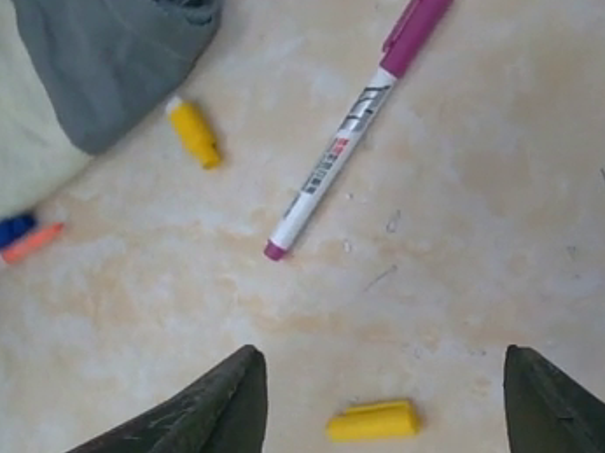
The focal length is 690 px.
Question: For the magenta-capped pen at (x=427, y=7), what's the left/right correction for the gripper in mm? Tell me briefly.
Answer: 14 mm right, approximately.

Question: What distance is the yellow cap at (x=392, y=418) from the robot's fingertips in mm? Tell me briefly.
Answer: 146 mm, roughly.

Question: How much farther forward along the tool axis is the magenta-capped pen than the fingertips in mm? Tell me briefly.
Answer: Estimated 189 mm.

